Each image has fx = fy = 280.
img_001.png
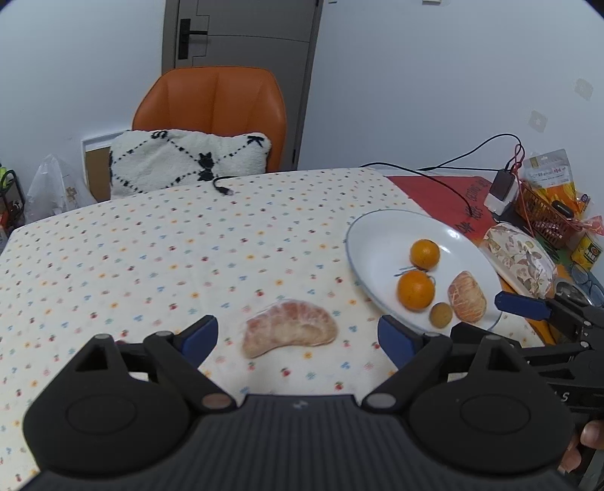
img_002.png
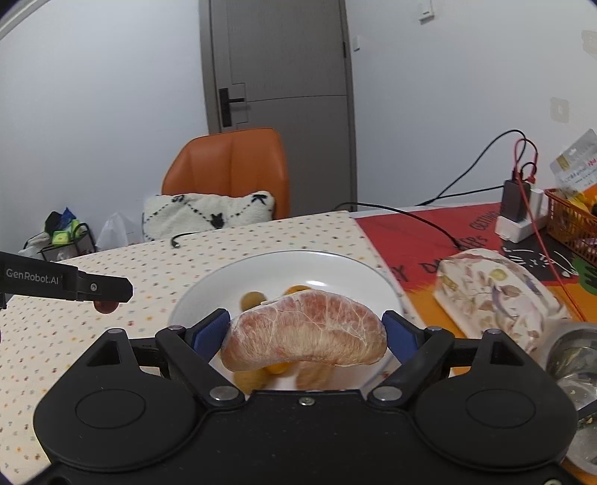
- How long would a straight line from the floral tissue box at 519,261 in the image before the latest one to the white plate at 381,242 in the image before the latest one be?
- 0.23 m
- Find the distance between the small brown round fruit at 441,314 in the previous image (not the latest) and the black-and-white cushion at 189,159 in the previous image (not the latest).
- 0.70 m
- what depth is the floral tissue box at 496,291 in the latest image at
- 0.19 m
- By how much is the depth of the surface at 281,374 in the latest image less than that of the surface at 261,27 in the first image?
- 0.98 m
